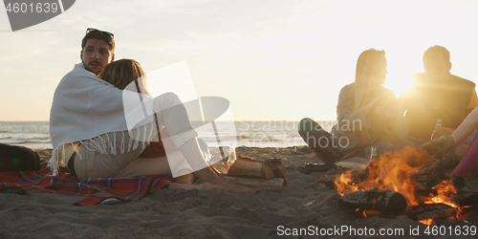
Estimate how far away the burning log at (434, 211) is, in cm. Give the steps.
Endpoints: (405, 213), (457, 209)
Physical size ≈ 33.0 cm
Apparent size = √((457 − 405)² + (213 − 209)²) = 52 px
Focal length ≈ 280 px
Depth = focal length × physical size ÷ apparent size = 280 × 33.0 ÷ 52 = 177.7 cm
